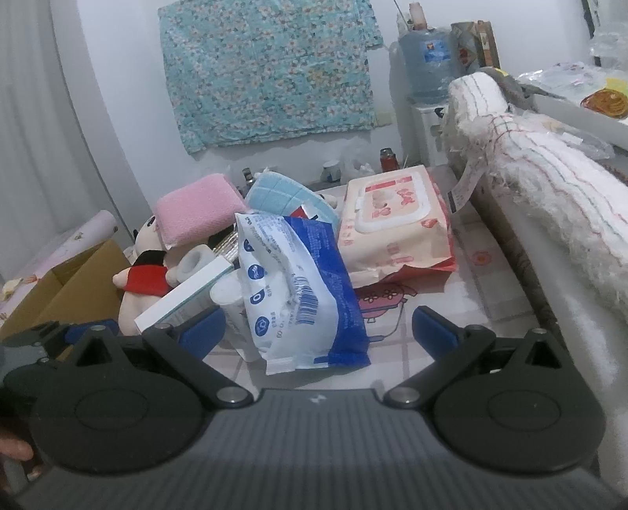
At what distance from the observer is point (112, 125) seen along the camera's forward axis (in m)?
1.217

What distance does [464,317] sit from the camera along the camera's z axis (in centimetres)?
22.4

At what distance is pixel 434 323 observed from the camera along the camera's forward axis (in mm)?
101

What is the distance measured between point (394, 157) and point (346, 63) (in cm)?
63.2

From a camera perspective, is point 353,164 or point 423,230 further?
point 353,164

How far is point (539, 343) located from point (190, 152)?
2001 mm

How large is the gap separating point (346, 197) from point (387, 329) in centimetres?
19.4

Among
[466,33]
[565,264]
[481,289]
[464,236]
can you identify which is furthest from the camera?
[466,33]

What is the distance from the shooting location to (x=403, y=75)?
1.364m

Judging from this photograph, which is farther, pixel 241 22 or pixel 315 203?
pixel 241 22

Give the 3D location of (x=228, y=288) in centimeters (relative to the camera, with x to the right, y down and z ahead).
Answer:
(-8.8, 3.8, 26.2)

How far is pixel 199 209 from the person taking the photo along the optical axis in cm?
34.6

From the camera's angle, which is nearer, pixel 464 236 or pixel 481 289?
pixel 481 289

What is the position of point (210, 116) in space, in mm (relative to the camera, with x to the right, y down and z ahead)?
(-690, -822, 1568)

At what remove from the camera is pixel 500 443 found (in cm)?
3.7

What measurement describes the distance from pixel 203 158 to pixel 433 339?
1.964 metres

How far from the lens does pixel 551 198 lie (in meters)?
0.152

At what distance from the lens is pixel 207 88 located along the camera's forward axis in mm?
1483

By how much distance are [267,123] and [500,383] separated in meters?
1.776

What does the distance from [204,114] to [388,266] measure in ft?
5.713

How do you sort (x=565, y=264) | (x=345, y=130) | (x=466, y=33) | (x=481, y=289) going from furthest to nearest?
(x=345, y=130), (x=466, y=33), (x=481, y=289), (x=565, y=264)

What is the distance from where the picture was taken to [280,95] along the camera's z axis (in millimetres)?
1512

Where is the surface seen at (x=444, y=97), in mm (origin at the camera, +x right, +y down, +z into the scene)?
(666, -816, 1304)
